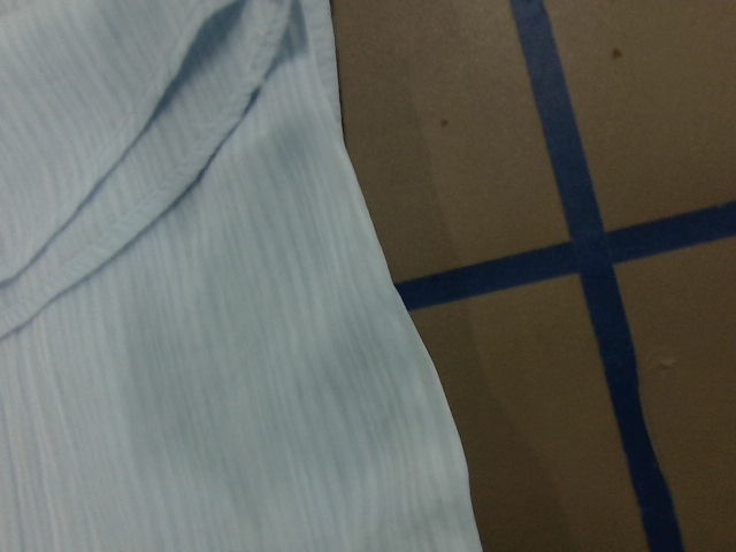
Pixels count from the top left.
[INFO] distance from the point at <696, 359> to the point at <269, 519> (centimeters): 14.3
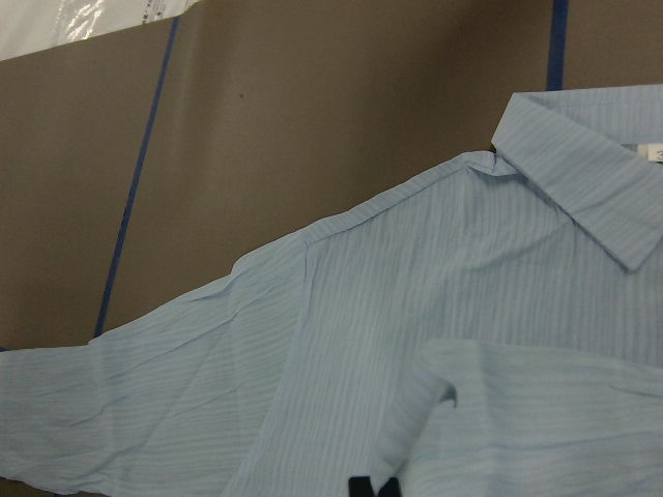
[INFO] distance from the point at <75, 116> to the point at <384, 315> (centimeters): 47.5
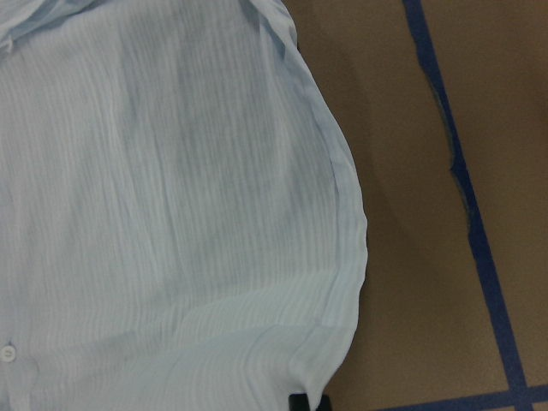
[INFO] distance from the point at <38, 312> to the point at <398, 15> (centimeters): 32.0
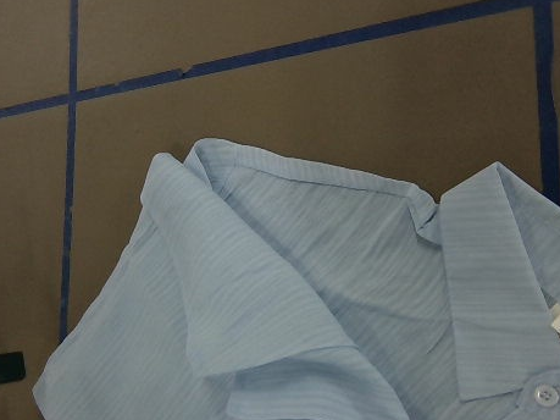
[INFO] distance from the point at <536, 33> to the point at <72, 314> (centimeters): 41.1
